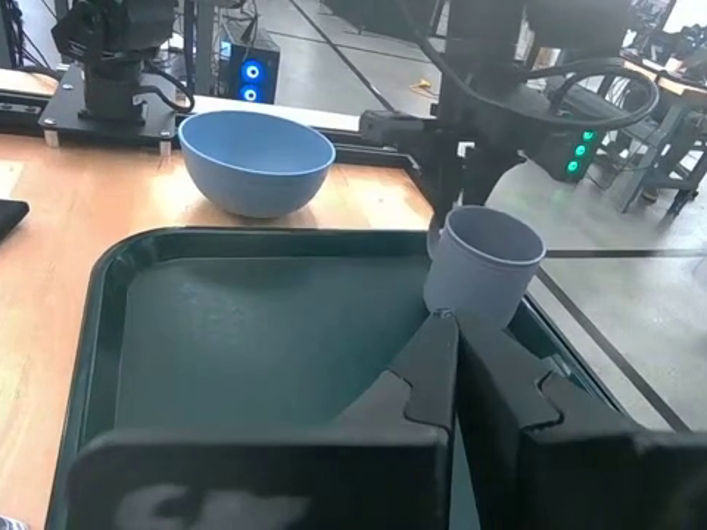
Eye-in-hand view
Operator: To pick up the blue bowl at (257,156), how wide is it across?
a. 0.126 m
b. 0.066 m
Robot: a. 0.126 m
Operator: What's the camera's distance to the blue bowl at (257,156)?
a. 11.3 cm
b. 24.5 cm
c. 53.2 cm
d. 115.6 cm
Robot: c. 53.2 cm
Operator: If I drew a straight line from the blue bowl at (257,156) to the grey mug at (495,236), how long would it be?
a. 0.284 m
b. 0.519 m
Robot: a. 0.284 m
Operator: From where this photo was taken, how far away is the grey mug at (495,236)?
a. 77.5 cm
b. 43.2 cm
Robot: b. 43.2 cm
